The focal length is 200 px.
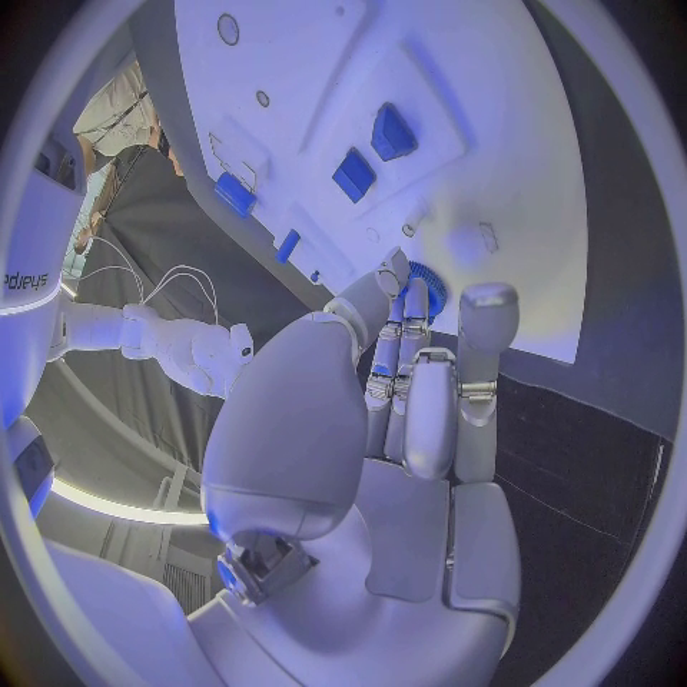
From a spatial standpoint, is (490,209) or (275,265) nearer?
(490,209)

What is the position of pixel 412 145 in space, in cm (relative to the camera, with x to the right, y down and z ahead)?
(3.3, -8.1, 7.6)

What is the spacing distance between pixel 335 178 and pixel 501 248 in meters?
0.111

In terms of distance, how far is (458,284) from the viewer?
146 millimetres

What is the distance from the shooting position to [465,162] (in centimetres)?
7.3

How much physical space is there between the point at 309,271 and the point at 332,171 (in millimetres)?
208

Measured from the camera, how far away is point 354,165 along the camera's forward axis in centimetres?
10.1

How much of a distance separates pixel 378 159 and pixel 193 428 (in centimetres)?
171.2

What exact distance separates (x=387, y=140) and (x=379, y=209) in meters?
0.070

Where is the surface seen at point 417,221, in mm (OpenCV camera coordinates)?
(48, -67, 118)

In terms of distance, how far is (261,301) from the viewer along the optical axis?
41.79 inches

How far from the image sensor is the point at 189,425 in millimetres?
1117

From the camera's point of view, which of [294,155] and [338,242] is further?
[338,242]

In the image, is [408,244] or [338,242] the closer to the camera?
[408,244]

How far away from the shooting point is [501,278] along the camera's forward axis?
0.362 ft

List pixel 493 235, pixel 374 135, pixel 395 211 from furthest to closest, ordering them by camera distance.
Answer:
pixel 395 211 → pixel 493 235 → pixel 374 135

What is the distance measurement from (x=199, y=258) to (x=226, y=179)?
3.501ft

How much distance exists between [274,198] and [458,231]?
8.86 inches

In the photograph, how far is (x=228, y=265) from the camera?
0.993 m

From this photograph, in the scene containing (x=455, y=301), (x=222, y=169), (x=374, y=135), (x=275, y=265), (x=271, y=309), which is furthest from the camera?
(x=271, y=309)

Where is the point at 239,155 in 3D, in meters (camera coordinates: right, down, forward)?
(-0.109, -0.154, 0.144)

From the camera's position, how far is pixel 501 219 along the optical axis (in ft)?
0.269

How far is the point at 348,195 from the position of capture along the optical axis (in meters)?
0.112
